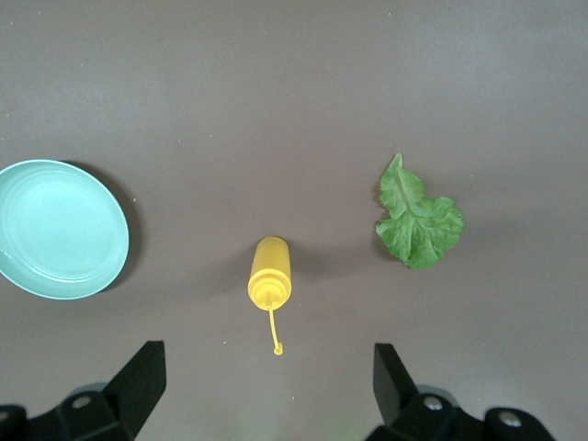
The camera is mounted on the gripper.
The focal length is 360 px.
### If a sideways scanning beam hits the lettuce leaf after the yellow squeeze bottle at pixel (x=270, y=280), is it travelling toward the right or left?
right

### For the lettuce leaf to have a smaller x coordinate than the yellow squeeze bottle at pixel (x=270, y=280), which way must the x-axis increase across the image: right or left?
left

